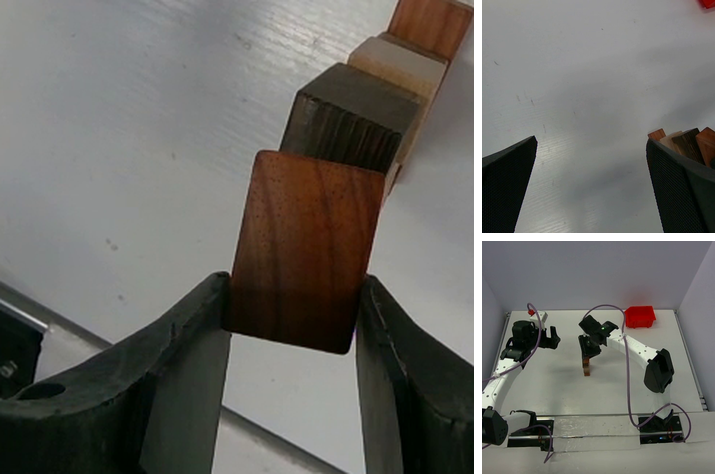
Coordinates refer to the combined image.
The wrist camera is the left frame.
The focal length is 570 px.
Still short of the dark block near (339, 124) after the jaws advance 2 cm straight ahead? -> yes
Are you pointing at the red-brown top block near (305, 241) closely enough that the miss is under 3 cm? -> yes
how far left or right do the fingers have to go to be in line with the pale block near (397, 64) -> right: 3.2 cm
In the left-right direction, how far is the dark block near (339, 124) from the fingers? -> right: 1.2 cm
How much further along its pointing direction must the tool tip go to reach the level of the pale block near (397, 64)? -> 7.5 cm
